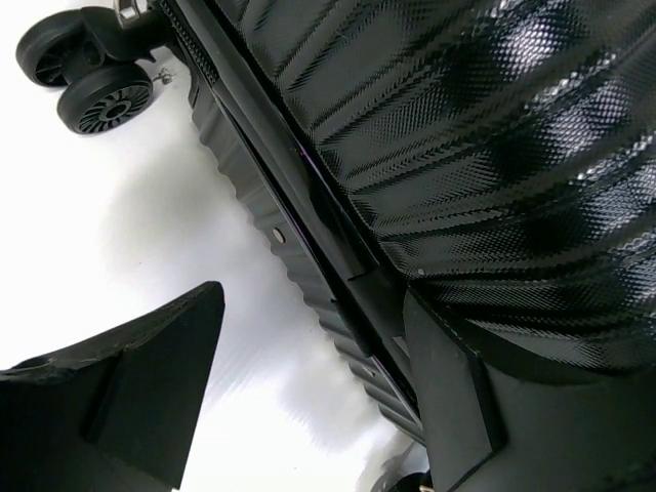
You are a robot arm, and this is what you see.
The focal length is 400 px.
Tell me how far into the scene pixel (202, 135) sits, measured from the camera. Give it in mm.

243 millimeters.

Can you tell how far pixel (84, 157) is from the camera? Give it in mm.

237 millimeters.

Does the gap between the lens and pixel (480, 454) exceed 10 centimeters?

No.

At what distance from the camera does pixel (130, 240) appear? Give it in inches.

9.6 inches.

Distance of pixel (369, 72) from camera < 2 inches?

No.

